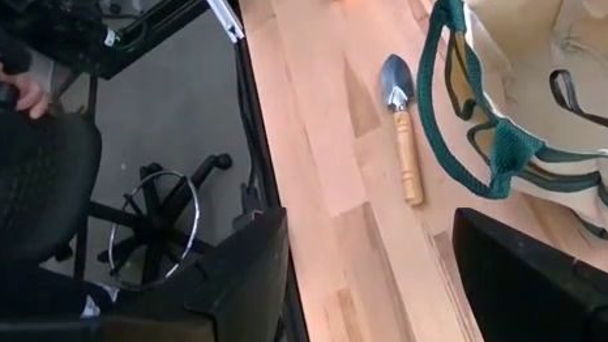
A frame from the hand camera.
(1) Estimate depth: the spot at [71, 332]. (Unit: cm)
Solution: 3.6 cm
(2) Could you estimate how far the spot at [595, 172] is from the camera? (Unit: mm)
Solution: 199 mm
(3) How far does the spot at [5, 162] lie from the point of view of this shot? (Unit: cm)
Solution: 151.4 cm
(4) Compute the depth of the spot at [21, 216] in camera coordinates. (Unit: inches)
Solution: 52.1 in
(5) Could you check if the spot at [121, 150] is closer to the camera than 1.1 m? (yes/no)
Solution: No
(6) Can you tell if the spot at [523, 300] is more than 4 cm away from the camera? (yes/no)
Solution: Yes
